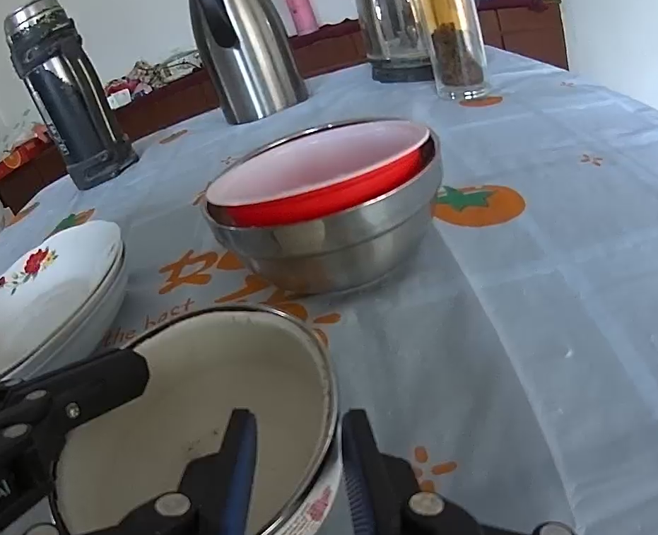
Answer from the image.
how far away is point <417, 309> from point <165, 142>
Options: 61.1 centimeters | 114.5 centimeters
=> 61.1 centimeters
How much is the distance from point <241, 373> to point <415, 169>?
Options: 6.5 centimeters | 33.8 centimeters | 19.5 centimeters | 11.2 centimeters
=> 11.2 centimeters
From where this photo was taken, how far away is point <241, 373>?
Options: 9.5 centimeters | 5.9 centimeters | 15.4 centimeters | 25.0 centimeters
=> 15.4 centimeters
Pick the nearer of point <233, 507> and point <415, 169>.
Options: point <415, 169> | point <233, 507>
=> point <233, 507>
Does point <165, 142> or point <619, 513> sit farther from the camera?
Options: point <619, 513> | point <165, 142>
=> point <165, 142>
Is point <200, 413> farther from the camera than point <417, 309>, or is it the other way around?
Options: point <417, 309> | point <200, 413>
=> point <417, 309>
